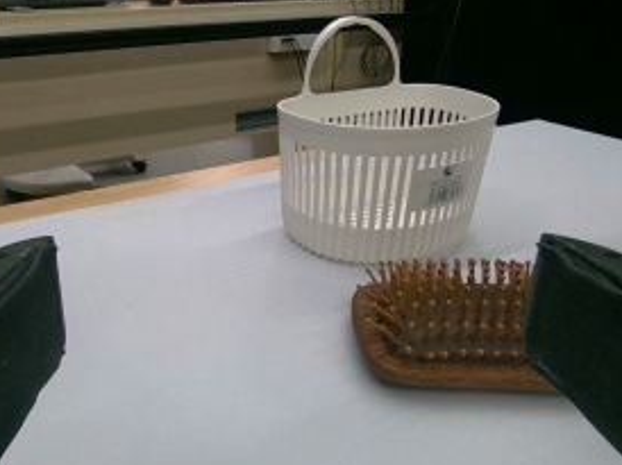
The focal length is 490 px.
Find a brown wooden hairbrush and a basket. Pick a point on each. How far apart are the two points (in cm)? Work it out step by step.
Brown wooden hairbrush: at (436, 309), depth ≈ 25.0 cm
Basket: at (384, 148), depth ≈ 29.8 cm
Difference in the image plane ≈ 9.0 cm
Depth difference = 29.8 - 25.0 = 4.8 cm
Total distance = √(difference in the image plane² + depth difference²) = √(9.0² + 4.8²) = 10.2 cm
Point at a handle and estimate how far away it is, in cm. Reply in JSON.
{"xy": [346, 21], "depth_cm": 36.7}
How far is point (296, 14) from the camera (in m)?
1.547
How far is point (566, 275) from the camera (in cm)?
7.9
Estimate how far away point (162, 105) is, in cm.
153.1
